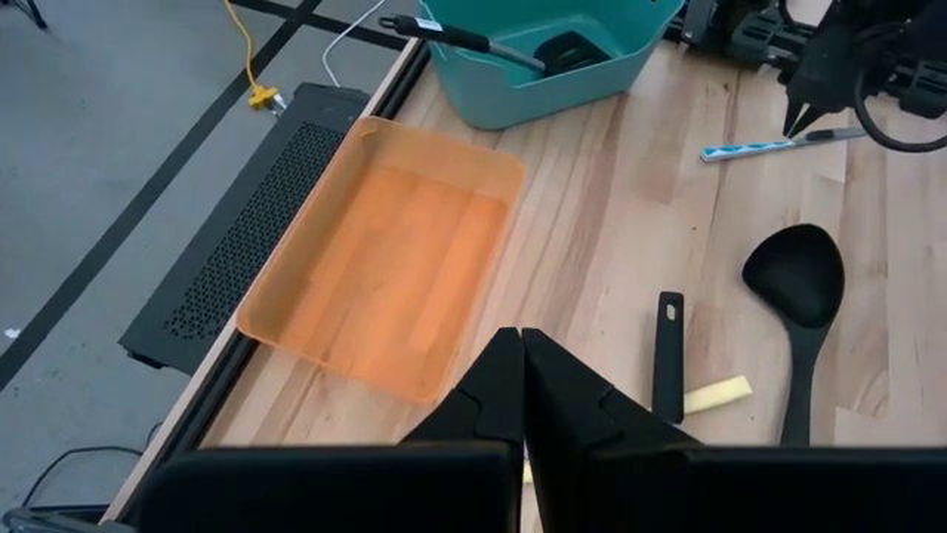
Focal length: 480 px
More than 10 cm wide: is that true of the orange tray seen at (x=366, y=289)? Return a boolean.
true
What distance separates the teal-handled knife seen at (x=715, y=154) from the black utensil seen at (x=793, y=268)? Answer in centimetres.
The distance is about 16.9 cm.
depth check: the teal-handled knife seen at (x=715, y=154) vs the black utensil seen at (x=793, y=268), which is farther
It would be the teal-handled knife.
